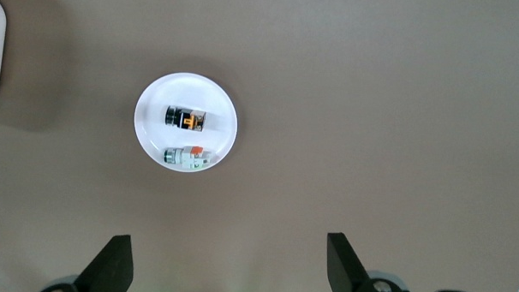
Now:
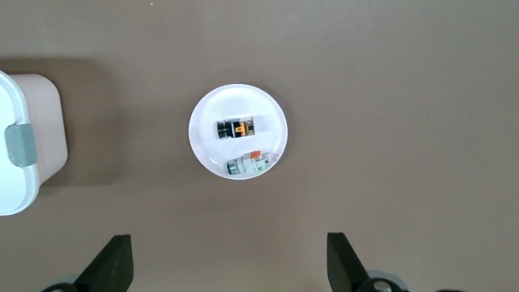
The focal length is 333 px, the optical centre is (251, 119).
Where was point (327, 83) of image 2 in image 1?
[289, 104]
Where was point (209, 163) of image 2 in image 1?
[147, 145]
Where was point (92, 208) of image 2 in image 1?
[9, 151]
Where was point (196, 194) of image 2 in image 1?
[125, 170]
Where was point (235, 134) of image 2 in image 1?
[181, 125]
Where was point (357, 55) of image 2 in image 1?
[326, 87]
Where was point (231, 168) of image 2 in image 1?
[168, 156]
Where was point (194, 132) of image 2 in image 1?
[142, 108]
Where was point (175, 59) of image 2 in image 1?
[145, 28]
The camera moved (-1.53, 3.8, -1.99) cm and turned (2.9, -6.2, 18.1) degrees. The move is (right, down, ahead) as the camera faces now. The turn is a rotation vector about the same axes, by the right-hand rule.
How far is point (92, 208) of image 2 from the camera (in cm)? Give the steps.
Match in image 1: (9, 151)
Lens distortion: small
With the camera's turn undone = (9, 151) rotated by (-2.9, 6.2, -18.1) degrees = (80, 230)
Shift in y = 230 - 208 = 22 px
Pixels from centre = 230 - 119 = 111 px
Depth = (focal length × move down - pixels from centre × move ahead) / shift = (333 × 3.8 - 111 × (-1.99)) / 22 = (1265.4 - (-220.89)) / 22 = 1486.29 / 22 = 67.6 cm
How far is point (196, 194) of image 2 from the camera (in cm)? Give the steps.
Match in image 1: (125, 170)
Lens distortion: small
With the camera's turn undone = (125, 170) rotated by (-2.9, 6.2, -18.1) degrees = (187, 216)
Shift in y = 216 - 194 = 22 px
Pixels from centre = 216 - 119 = 97 px
Depth = (focal length × move down - pixels from centre × move ahead) / shift = (333 × 3.8 - 97 × (-1.99)) / 22 = (1265.4 - (-193.03)) / 22 = 1458.43 / 22 = 66.3 cm
